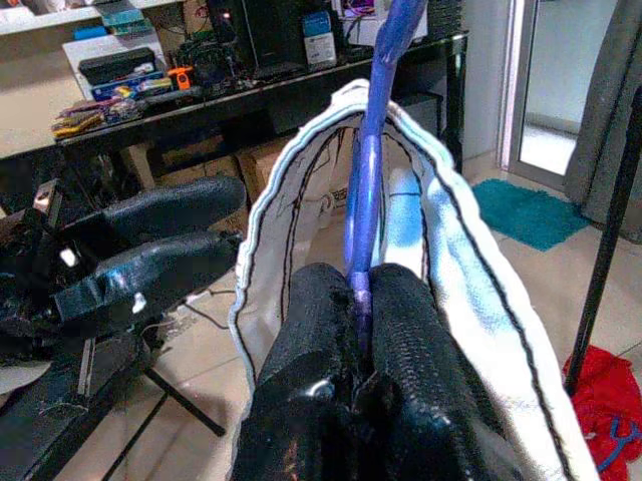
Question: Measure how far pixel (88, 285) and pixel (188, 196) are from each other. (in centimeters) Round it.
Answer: 5 cm

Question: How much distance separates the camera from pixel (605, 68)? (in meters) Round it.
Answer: 1.04 m

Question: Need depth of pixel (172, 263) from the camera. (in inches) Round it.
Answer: 6 in

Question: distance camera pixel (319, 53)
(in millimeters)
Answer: 1276 mm

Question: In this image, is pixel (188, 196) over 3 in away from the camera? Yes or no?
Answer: yes

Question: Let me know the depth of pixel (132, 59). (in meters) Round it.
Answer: 1.22 m

